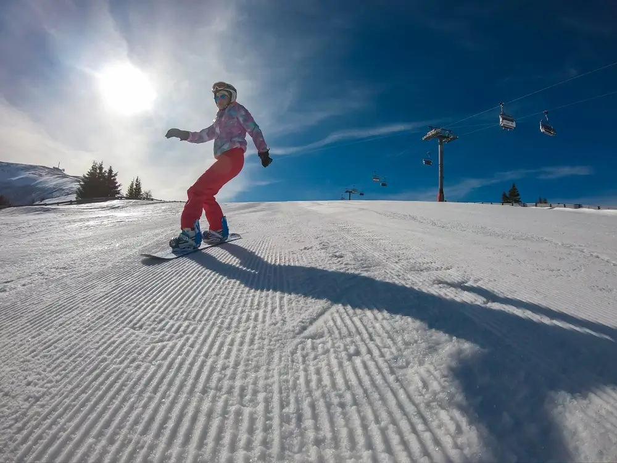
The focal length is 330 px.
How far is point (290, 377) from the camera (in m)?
1.364
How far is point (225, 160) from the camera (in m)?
3.467
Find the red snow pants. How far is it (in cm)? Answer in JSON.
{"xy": [211, 189], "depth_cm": 335.6}
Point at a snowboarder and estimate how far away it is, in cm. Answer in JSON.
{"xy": [219, 170], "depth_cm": 341.0}
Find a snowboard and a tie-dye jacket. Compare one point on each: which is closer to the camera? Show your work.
Snowboard: at (186, 252), depth ≈ 295.2 cm
Tie-dye jacket: at (231, 131), depth ≈ 360.8 cm
Comparison: 295.2 < 360.8
Answer: snowboard
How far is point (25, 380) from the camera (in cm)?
136.2
